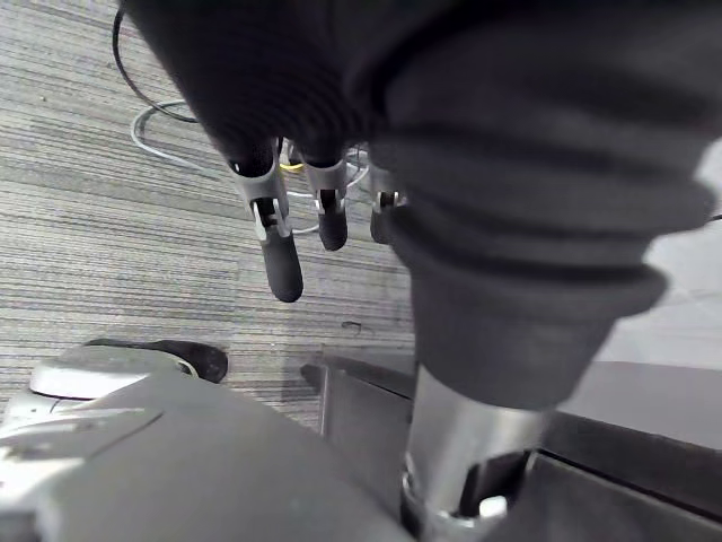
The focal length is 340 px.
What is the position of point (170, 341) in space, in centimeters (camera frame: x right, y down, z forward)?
(-29.9, 8.6, 51.7)

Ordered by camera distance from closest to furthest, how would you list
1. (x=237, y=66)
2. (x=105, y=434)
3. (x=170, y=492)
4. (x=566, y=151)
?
(x=566, y=151)
(x=237, y=66)
(x=170, y=492)
(x=105, y=434)

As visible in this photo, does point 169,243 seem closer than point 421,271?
No

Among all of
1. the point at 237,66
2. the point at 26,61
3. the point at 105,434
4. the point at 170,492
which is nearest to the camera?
the point at 237,66

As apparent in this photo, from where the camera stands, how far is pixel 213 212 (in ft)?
1.793

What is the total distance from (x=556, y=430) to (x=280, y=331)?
1.638 ft

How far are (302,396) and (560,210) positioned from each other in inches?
23.30

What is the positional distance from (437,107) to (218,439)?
0.087 m

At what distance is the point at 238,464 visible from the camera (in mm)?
75

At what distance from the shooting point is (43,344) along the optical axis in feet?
1.519

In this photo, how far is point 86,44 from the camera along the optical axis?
0.488 m

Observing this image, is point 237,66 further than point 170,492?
No

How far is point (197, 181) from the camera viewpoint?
0.540 meters

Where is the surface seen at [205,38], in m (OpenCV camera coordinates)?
(-0.030, -0.044, 0.062)

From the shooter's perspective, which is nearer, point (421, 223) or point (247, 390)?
point (421, 223)

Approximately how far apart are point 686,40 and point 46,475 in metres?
0.154

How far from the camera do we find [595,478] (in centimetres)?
11.6

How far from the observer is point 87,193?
1.596ft

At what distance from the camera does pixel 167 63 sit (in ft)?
0.238

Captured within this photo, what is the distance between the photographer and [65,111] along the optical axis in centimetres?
47.8

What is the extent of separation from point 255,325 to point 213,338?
0.209 feet

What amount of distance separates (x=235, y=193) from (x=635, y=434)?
22.79 inches

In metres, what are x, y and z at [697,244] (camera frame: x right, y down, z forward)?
(0.455, -0.055, 0.478)
